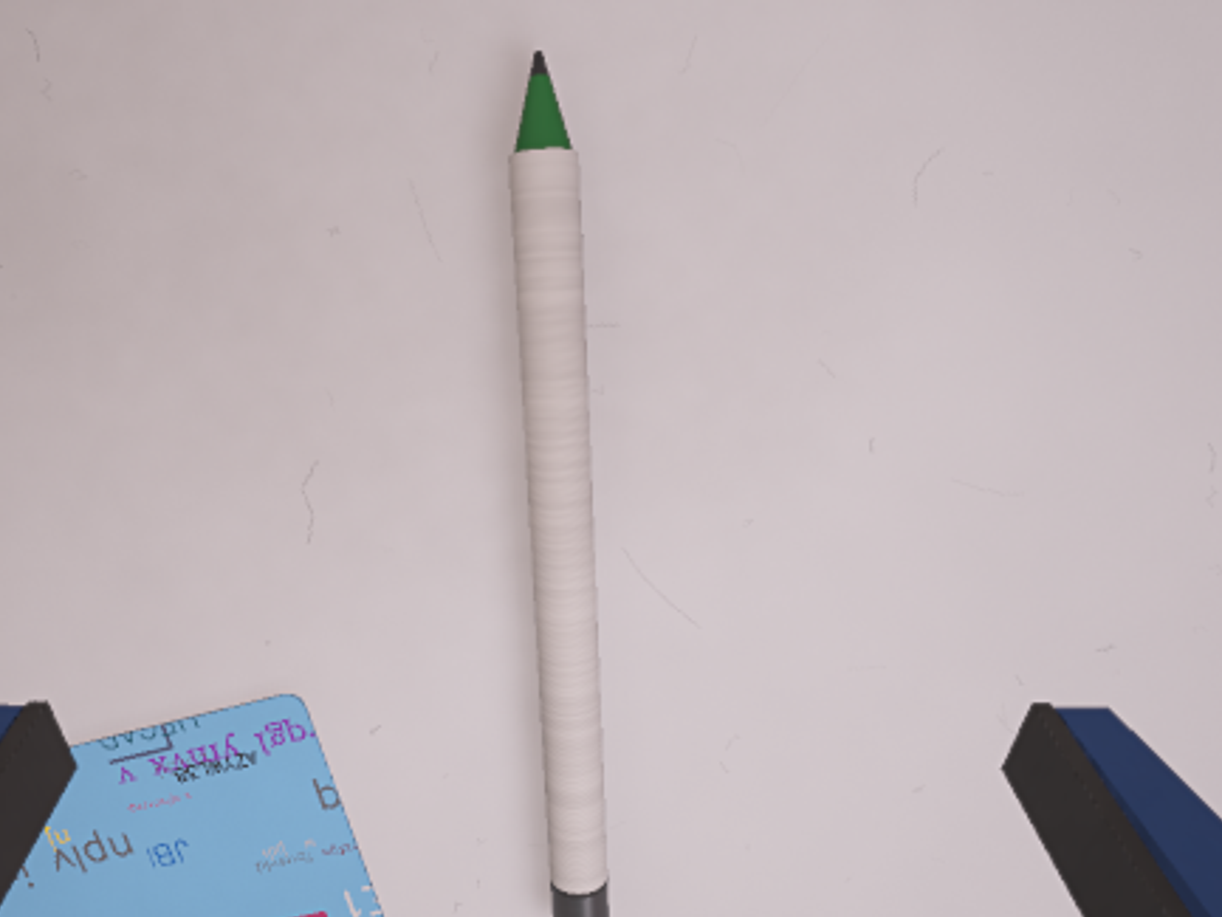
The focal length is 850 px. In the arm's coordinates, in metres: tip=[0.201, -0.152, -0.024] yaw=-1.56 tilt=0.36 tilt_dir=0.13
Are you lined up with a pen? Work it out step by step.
Pen: at (560, 512)
Where the gripper would land: (553, 596)
Gap right in the image ≈ 0.001 m
Gap up in the image ≈ 0.014 m
Image right, in the arm's axes = (cos(yaw), sin(yaw)) = (cos(-1.56), sin(-1.56)) = (0.011, -1.000)
Image up, in the arm's axes = (-sin(yaw), cos(yaw)) = (1.000, 0.011)
Move = gap right · image right + gap up · image up = 0.001 · (0.011, -1.000) + 0.014 · (1.000, 0.011) = (0.014, -0.001) m
Target = tip + move = (0.201, -0.152) + (0.014, -0.001) = (0.215, -0.153) m
Distance to move = √(0.014² + (-0.001)²) = 0.014 m
Lined up (within 0.02 m)? 0.014 < 0.02, so yes
